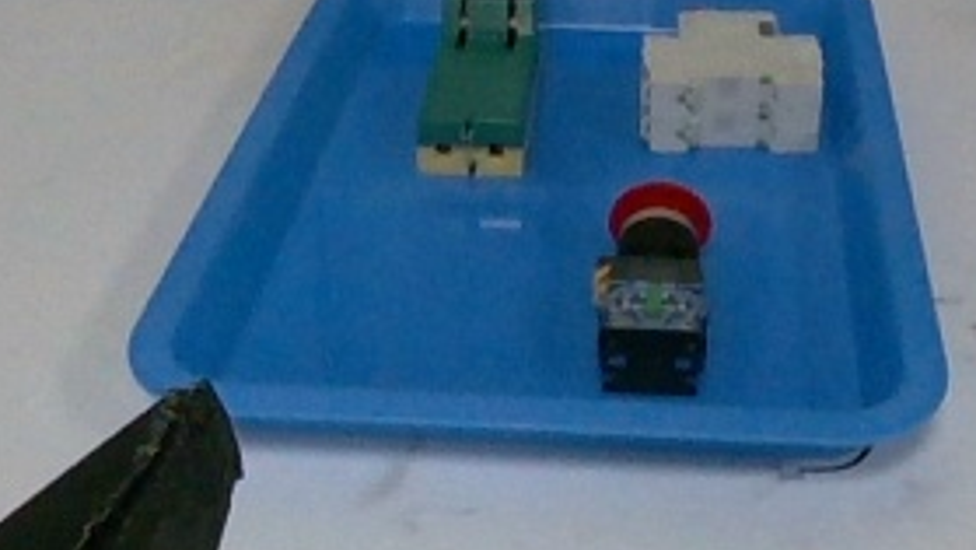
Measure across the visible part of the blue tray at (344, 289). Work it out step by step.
Actual span ≈ 26.0 cm
Edge pixels: (216, 183), (915, 220)
Span in the image = √((915 - 216)² + (220 - 183)²) = 700 px
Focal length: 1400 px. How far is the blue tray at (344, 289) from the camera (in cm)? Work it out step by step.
Distance from the camera = focal length × actual span / span in the image = 1400 × 26.0 / 700 = 52.0 cm
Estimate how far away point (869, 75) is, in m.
0.612
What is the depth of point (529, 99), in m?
0.590
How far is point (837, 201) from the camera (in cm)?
57.6
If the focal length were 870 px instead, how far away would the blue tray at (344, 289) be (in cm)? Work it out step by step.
Distance from the camera = focal length × actual span / span in the image = 870 × 26.0 / 700 = 32.3 cm
